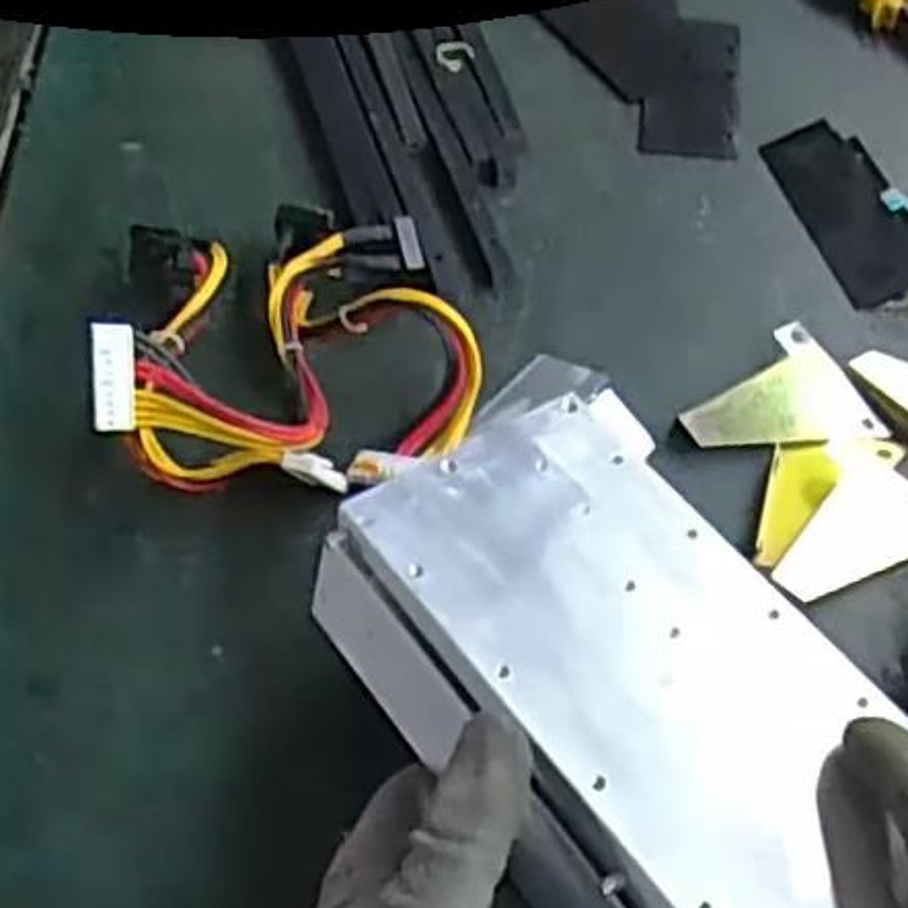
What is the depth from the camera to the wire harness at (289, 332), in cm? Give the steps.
Edge pixels: (130, 354), (483, 354)
Actual span parallel to the image plane ≈ 15.0 cm
Span in pixels = 483 − 130 = 353 px
Focal length ≈ 1220 px
Distance from the camera = focal length × actual span ÷ span in pixels = 1220 × 15.0 ÷ 353 = 51.8 cm
